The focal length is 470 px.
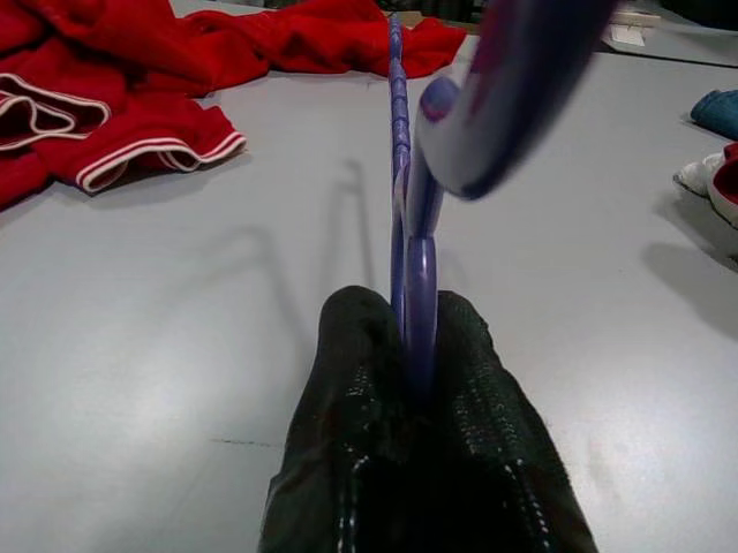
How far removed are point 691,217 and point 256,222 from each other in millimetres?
302

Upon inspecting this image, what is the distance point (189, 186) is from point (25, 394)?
0.498ft

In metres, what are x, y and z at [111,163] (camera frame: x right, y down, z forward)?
(-0.140, -0.061, 0.258)

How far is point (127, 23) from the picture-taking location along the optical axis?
0.33 meters

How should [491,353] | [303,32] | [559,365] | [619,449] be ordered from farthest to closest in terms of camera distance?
[303,32]
[559,365]
[619,449]
[491,353]

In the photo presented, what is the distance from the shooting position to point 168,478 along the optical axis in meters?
0.15

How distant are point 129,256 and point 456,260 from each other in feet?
0.55

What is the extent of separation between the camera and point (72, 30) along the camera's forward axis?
0.32 metres

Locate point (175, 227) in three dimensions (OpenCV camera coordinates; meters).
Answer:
(-0.103, -0.025, 0.253)

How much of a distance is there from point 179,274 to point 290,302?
0.06m

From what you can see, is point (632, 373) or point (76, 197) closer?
point (632, 373)

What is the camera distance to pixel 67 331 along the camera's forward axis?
19.2cm

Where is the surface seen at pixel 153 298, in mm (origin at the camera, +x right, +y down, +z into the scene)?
(-96, 11, 212)

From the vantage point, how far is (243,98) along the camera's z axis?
0.40 m

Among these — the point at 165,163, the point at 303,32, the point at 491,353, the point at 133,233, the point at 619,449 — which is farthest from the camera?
the point at 303,32

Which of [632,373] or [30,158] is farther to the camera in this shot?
[30,158]

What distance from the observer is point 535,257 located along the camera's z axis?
0.899 ft

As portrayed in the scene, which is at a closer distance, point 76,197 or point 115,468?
point 115,468

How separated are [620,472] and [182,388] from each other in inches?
6.52

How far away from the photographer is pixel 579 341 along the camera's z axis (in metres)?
0.23

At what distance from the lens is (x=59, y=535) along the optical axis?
0.14 m

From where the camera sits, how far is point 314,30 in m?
0.45

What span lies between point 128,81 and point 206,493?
1.059 ft
